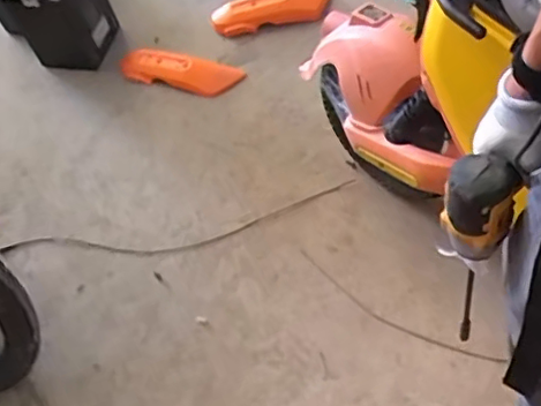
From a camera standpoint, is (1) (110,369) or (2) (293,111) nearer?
(1) (110,369)

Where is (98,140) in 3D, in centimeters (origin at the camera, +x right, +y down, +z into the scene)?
(-43.4, -16.6, 177.8)

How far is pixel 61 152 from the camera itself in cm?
173.9

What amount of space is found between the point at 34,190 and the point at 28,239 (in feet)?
0.39

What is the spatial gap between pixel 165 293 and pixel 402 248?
52.0 centimetres

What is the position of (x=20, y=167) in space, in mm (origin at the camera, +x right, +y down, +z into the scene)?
(-604, -91, 1729)

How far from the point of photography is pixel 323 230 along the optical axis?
1452 millimetres

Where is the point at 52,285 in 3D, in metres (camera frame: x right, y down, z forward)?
(-0.454, 0.172, 1.504)

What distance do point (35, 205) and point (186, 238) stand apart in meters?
0.38

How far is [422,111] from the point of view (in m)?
1.16

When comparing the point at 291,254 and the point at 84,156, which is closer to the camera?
the point at 291,254

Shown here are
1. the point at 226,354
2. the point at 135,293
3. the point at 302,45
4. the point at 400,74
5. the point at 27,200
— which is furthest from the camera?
the point at 302,45

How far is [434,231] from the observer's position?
56.97 inches

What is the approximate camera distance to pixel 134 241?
5.054ft

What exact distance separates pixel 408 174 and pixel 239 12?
2.955 feet

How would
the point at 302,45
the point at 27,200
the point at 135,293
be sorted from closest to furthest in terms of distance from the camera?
1. the point at 135,293
2. the point at 27,200
3. the point at 302,45

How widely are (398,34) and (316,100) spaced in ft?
1.60

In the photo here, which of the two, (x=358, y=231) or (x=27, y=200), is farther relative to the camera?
(x=27, y=200)

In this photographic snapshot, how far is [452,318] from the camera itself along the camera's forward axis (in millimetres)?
1307

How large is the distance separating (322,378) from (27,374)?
56.7cm

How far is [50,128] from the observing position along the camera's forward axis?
5.903 feet

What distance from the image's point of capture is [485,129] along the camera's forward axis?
61.8cm

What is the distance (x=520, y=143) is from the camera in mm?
580
